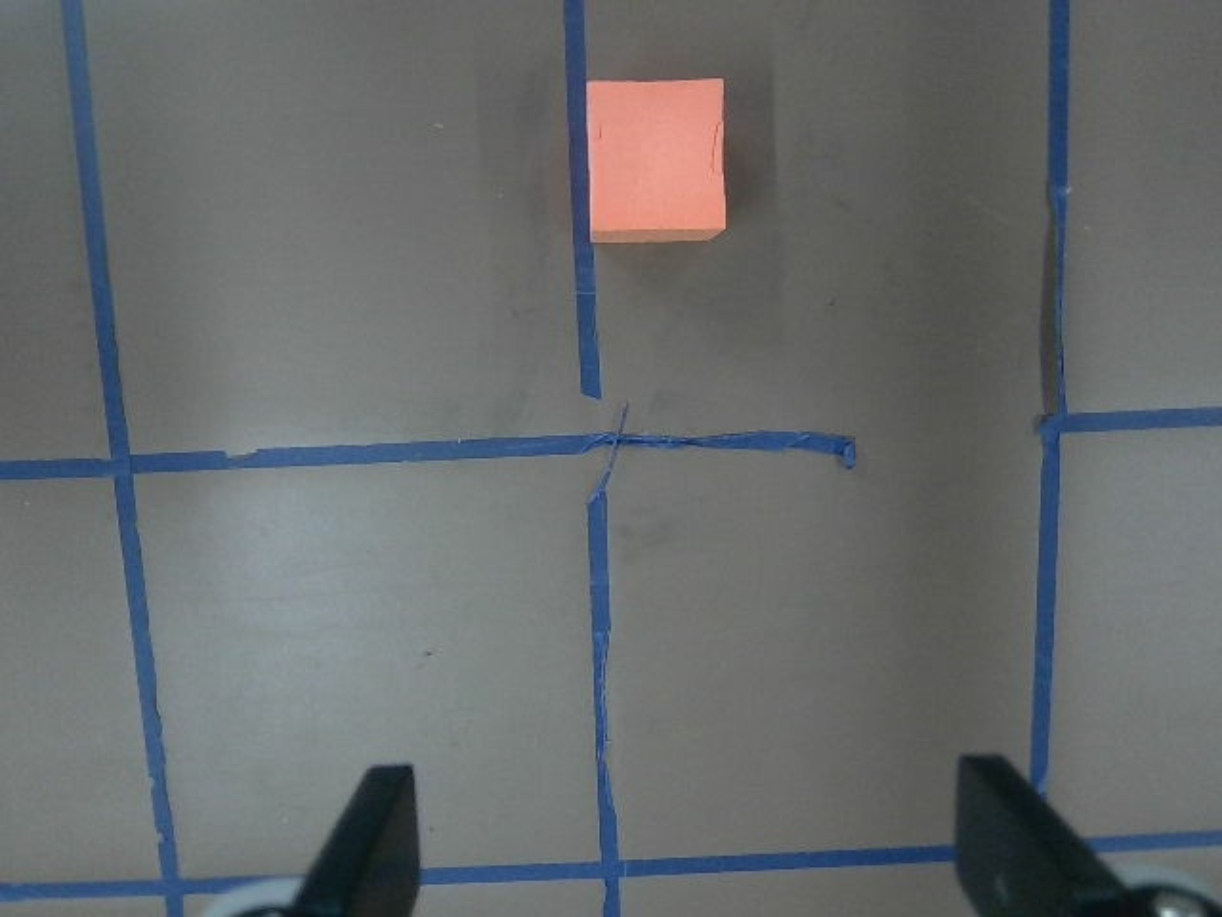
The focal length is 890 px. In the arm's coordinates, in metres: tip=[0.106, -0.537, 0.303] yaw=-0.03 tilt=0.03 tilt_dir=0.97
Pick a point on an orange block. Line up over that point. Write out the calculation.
Orange block: at (655, 132)
Going straight down, the gripper lands at: (633, 524)
Offset right in the picture ~ 0.013 m
Offset up in the picture ~ 0.183 m
Picture right, in the arm's axes = (cos(yaw), sin(yaw)) = (cos(-0.03), sin(-0.03)) = (1.000, -0.030)
Picture up, in the arm's axes = (-sin(yaw), cos(yaw)) = (0.030, 1.000)
Move = offset right * picture right + offset up * picture up = 0.013 * (1.000, -0.030) + 0.183 * (0.030, 1.000) = (0.018, 0.183) m
New position = tip + move = (0.106, -0.537) + (0.018, 0.183) = (0.124, -0.354) m
Length of the move = sqrt(0.018**2 + 0.183**2) = 0.184 m
Lined up to begin with (within 0.02 m)? 0.184 >= 0.02, so no
